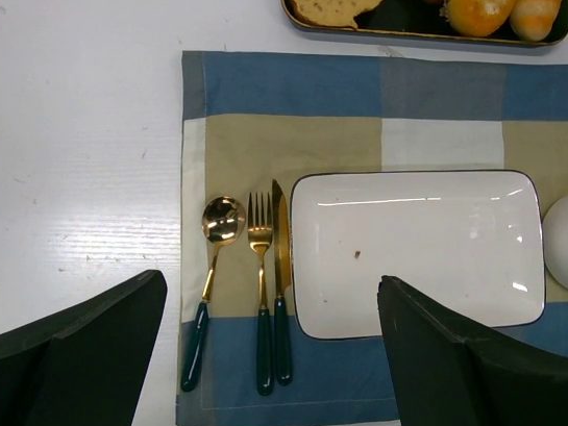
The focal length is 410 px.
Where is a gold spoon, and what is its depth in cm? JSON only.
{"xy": [224, 217], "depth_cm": 38.1}
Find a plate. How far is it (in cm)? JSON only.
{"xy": [455, 232], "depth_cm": 41.2}
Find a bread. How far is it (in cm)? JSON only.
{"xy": [323, 3], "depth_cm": 40.0}
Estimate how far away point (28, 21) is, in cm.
39.4
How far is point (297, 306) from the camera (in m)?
0.377
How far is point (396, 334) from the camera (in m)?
0.128
